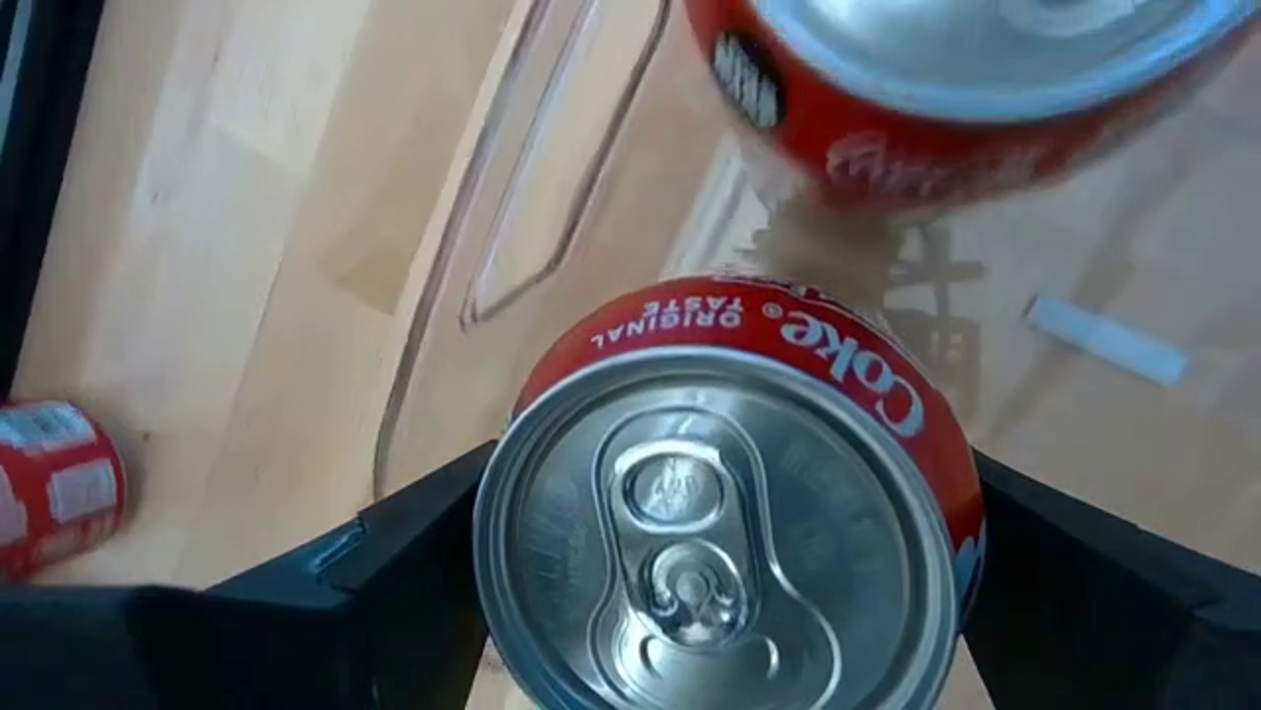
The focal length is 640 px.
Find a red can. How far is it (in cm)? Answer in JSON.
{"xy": [720, 545], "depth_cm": 6.4}
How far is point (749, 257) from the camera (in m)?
0.186
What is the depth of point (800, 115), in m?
0.063
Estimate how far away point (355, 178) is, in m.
0.210
